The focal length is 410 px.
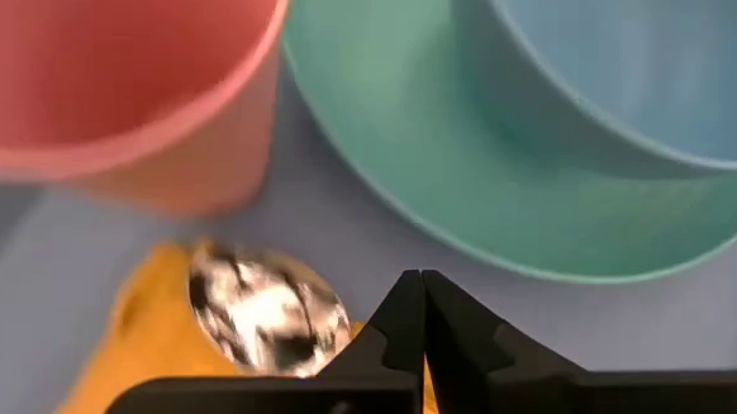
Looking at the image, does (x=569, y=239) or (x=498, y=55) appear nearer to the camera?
(x=498, y=55)

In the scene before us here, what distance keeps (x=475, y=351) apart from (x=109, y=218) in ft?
0.485

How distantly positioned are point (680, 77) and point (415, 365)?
18.1 centimetres

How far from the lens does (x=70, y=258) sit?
0.151 meters

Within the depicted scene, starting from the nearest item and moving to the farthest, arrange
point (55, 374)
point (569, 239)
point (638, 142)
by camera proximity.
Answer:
point (638, 142)
point (55, 374)
point (569, 239)

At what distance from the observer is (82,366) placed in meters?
0.143

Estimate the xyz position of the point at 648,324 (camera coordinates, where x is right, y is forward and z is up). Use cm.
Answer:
(12.6, 17.8, -5.3)

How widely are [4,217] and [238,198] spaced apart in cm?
8.6

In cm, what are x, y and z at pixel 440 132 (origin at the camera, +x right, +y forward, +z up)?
(3.1, 17.7, 3.2)

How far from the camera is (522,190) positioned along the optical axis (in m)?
0.177

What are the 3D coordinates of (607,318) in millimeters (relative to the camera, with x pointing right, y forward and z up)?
(105, 176, -49)

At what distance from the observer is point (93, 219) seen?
0.507 ft

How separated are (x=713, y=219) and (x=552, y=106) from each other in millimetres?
105

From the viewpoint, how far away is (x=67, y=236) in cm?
15.2

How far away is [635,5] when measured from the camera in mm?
180

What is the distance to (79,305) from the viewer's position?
0.484ft

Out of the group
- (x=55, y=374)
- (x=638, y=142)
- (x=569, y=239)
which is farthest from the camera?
(x=569, y=239)

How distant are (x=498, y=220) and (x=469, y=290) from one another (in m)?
0.032

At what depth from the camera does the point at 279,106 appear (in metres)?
0.174

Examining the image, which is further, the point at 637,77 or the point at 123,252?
the point at 637,77

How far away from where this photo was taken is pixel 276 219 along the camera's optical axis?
16.4 cm

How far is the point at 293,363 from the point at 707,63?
197 mm

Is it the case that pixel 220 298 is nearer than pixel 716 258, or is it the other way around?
pixel 220 298
